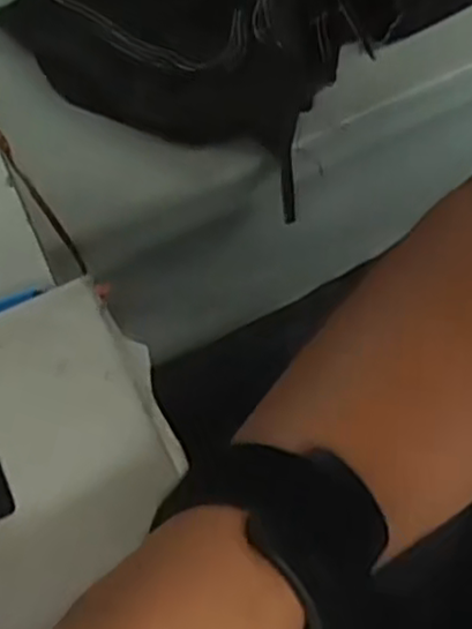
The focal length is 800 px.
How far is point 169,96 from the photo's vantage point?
0.663 meters

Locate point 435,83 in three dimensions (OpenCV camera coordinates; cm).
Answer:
(17.8, -20.6, 69.1)

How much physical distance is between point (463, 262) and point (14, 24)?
555 millimetres

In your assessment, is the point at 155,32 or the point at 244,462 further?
the point at 155,32

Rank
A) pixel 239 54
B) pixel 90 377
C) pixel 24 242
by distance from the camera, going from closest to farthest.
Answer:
pixel 90 377, pixel 24 242, pixel 239 54

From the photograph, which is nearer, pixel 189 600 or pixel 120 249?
pixel 189 600

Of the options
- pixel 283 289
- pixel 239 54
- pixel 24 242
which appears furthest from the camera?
pixel 283 289

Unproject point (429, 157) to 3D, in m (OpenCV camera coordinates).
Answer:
(0.199, -0.161, 0.801)

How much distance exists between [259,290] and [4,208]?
1.555ft

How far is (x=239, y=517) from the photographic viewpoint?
203 millimetres

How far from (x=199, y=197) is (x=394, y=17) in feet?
0.769

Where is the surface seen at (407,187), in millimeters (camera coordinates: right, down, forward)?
(181, -134, 829)

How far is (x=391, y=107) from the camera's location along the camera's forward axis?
681 mm

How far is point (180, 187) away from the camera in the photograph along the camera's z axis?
26.05 inches

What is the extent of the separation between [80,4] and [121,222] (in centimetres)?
19.8

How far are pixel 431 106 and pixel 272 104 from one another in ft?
0.571

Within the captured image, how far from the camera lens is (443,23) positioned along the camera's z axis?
2.304 feet

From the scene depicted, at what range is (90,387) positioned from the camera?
1.116ft

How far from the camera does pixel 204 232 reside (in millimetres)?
715

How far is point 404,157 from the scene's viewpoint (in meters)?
0.772

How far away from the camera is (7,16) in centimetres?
71.4

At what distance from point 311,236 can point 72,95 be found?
271 millimetres

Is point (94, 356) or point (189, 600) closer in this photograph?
point (189, 600)
